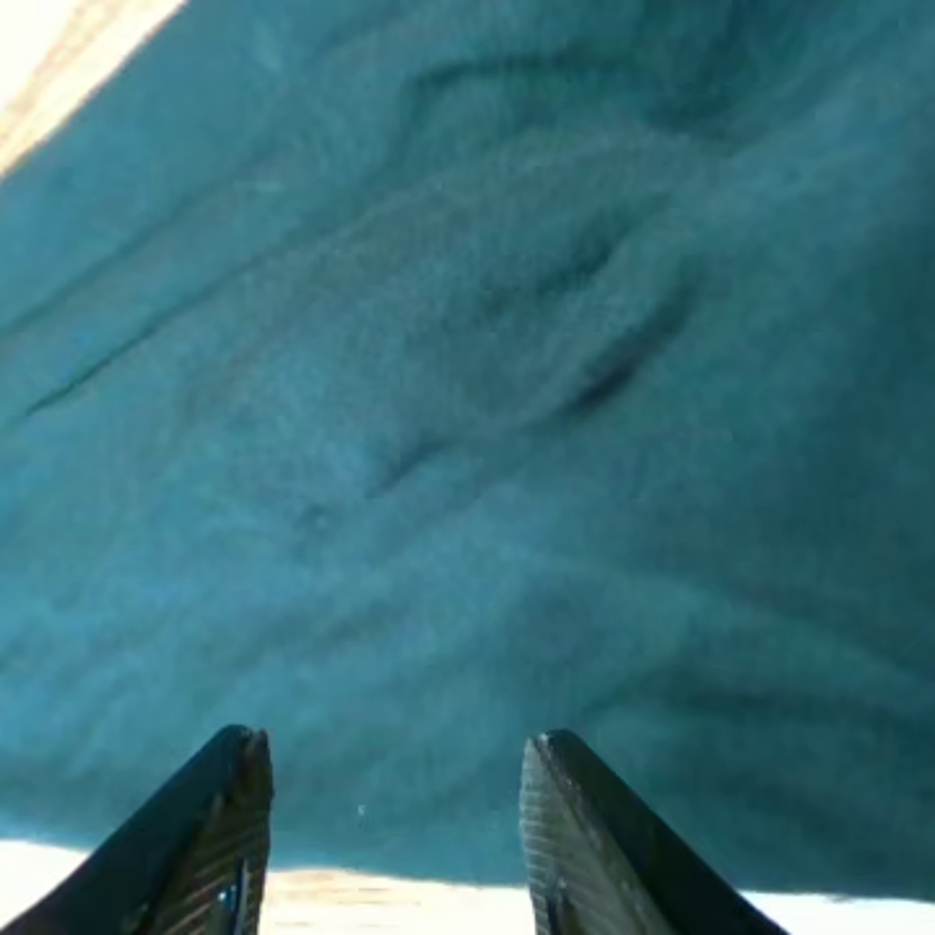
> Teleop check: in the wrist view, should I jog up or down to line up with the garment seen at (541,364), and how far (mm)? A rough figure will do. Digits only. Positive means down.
-29
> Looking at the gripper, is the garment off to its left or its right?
right
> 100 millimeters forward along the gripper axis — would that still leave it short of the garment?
No
